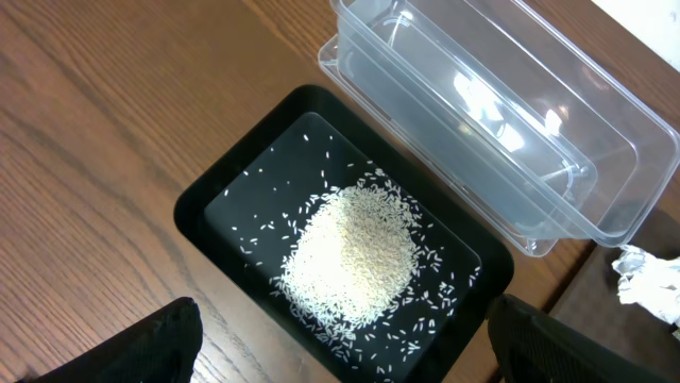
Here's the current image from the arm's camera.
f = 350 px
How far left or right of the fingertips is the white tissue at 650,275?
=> 0.312 m to the right.
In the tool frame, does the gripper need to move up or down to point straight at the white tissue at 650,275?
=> Down.
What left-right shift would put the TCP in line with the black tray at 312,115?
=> 0.032 m to the left.
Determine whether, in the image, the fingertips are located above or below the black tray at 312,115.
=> Below.
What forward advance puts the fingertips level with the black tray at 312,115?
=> 0.294 m.
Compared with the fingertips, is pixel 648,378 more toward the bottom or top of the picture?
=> Bottom.
